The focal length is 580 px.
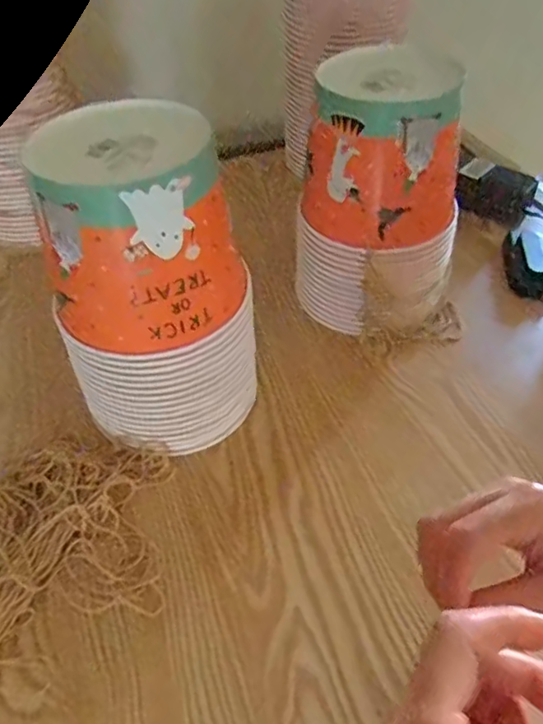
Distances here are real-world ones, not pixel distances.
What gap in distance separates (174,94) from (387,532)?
76.8 cm

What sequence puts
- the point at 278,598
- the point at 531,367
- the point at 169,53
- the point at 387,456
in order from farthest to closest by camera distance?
the point at 169,53 > the point at 531,367 > the point at 387,456 > the point at 278,598

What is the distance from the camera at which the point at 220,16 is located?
838 millimetres

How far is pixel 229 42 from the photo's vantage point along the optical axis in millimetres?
848

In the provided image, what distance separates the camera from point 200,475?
51.2 cm

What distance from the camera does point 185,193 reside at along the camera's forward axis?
381mm

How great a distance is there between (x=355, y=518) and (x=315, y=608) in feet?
0.271

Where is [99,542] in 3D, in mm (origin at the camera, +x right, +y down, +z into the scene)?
(-137, 144, 464)

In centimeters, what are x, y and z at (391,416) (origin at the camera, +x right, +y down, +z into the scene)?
(11.4, 5.2, 55.6)

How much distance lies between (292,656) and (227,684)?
0.048 metres

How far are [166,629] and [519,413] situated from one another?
373 mm

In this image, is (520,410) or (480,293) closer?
(520,410)

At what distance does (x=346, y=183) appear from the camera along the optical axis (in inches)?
20.78

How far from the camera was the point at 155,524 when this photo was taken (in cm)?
47.6

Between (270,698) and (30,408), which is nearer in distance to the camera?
(270,698)

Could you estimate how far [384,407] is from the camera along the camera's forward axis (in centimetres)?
56.3

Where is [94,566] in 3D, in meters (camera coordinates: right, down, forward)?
(-0.138, 0.159, 0.453)

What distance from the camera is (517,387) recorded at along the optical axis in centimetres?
58.1

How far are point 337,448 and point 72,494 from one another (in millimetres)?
232

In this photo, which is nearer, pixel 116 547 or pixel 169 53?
pixel 116 547

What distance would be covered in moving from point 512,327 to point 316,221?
10.05 inches

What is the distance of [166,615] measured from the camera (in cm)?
42.8

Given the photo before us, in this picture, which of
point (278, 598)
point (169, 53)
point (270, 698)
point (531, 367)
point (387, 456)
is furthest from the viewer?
point (169, 53)
